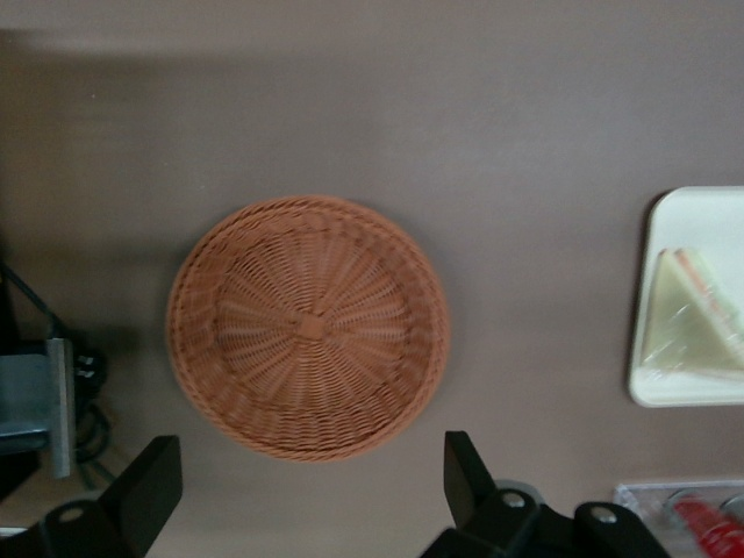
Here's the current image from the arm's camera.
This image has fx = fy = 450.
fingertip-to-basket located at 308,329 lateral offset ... 0.06 metres left
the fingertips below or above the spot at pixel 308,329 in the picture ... below
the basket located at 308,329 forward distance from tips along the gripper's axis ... 0.34 metres
